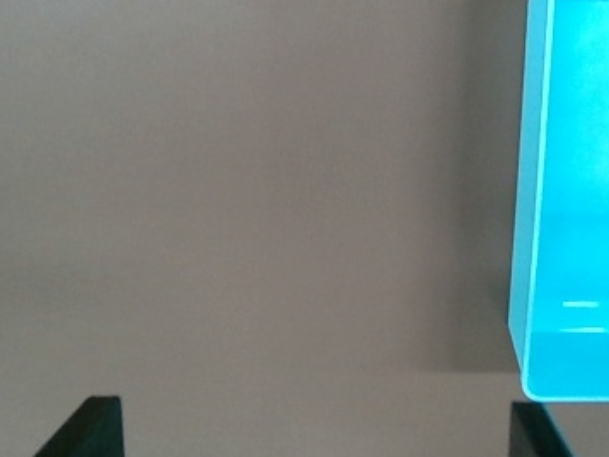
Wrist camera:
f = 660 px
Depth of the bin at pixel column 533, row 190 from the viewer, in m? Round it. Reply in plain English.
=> From the viewpoint of this photo, the bin at pixel column 533, row 190 is 0.48 m away.
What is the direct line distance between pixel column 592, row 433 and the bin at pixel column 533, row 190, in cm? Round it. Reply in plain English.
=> distance from pixel column 592, row 433 to the bin at pixel column 533, row 190 is roughly 27 cm
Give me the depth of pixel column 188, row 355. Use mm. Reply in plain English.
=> Along the camera's viewing axis, pixel column 188, row 355 is 621 mm out.
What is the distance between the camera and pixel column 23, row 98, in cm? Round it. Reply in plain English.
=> Looking through the camera, pixel column 23, row 98 is about 57 cm away.
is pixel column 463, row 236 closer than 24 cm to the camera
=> nope
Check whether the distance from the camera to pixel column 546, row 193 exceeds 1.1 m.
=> nope
